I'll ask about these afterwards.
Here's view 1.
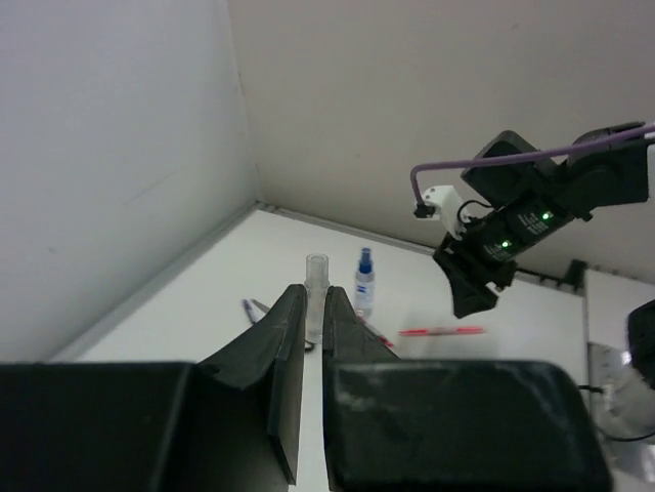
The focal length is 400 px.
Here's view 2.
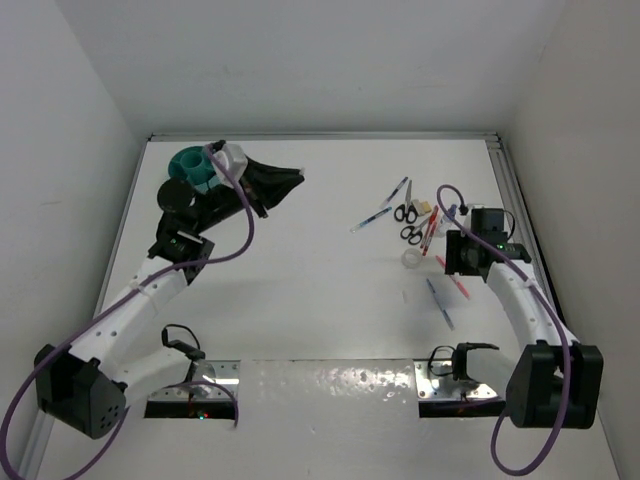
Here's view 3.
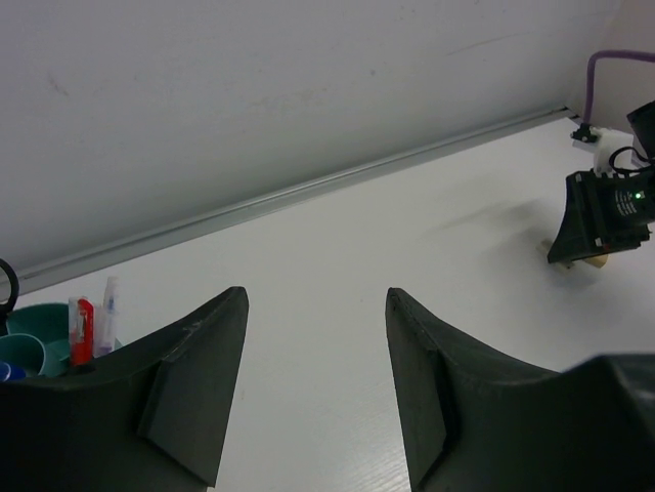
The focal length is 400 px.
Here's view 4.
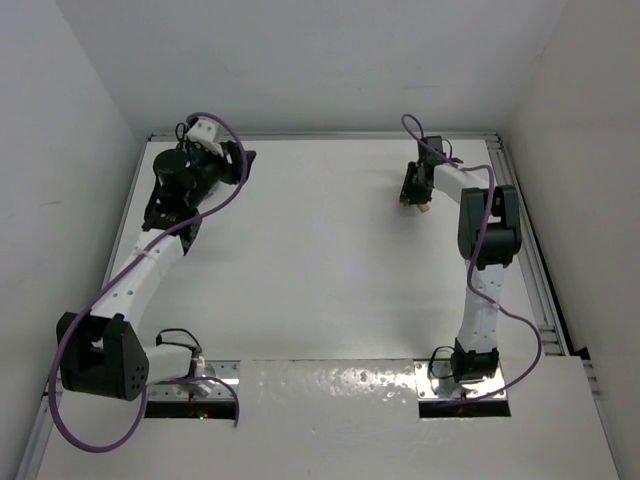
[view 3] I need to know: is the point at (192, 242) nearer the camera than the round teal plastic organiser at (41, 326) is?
No

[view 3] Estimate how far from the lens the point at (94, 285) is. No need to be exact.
0.50 m

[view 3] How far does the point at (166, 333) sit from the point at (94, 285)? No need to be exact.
0.47 m

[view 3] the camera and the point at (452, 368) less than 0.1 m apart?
Yes

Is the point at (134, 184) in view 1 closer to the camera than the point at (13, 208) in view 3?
No

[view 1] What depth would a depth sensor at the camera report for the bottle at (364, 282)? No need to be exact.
0.63 m

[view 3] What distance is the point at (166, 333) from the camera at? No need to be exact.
0.10 m

